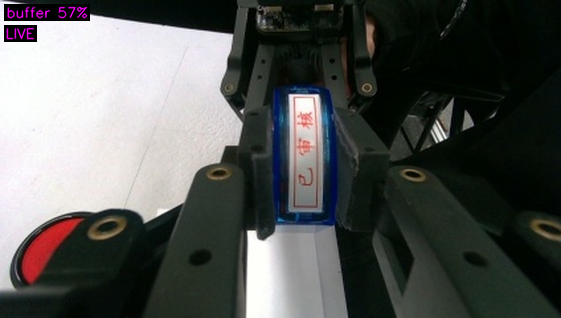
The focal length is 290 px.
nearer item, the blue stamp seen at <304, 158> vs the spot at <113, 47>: The blue stamp seen at <304, 158>
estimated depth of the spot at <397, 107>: 42 cm
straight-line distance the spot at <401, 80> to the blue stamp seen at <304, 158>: 33 cm
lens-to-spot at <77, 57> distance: 39 cm
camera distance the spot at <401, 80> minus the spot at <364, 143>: 28 cm
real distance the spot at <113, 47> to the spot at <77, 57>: 5 cm
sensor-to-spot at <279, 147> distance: 10 cm
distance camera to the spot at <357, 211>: 9 cm
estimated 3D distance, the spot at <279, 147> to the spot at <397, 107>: 37 cm
